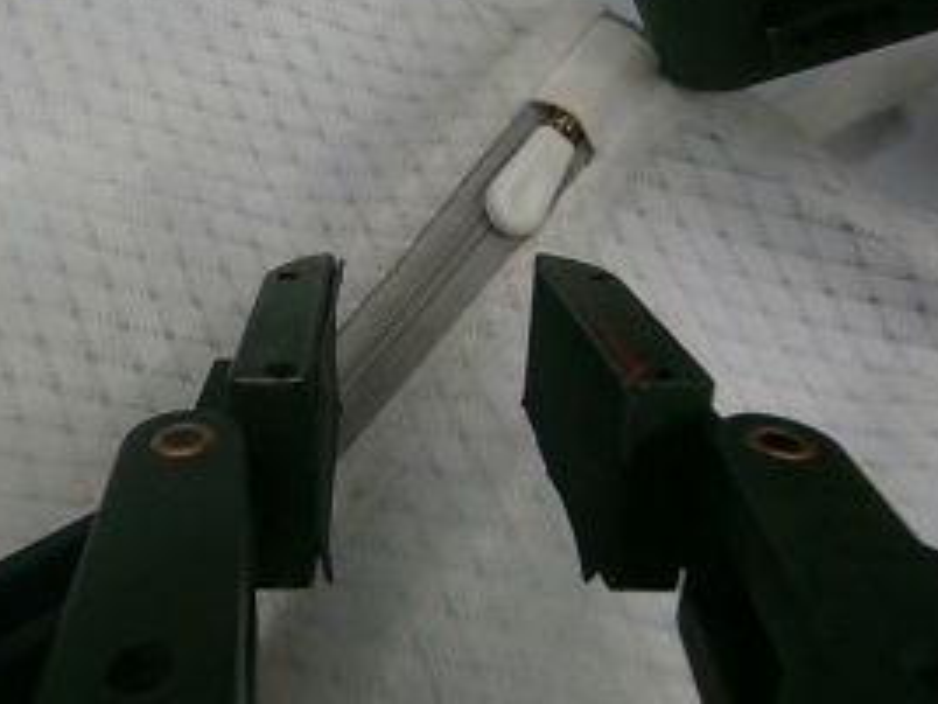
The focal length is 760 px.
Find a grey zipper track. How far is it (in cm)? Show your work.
Pixel: (404, 316)
Endpoints: (410, 249), (472, 300)
Size in pixels = √((472 - 410)² + (300 - 249)²) = 80 px
Physical size ≈ 1.4 cm
Depth = focal length · physical size / size in pixels = 760 · 1.4 / 80 = 13.3 cm
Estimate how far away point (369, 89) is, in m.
0.145
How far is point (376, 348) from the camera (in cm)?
12.5
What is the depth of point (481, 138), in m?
0.137
